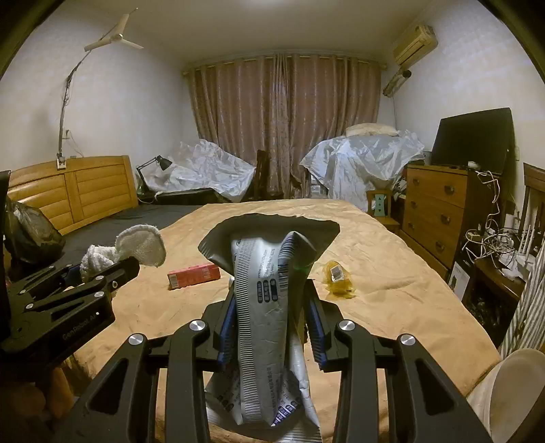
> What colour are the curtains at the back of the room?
Brown
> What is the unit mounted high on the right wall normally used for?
Cooling the room's air
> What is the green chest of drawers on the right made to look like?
It isn't green; it's brown and looks wooden
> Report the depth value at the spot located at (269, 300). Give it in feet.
about 0.3 feet
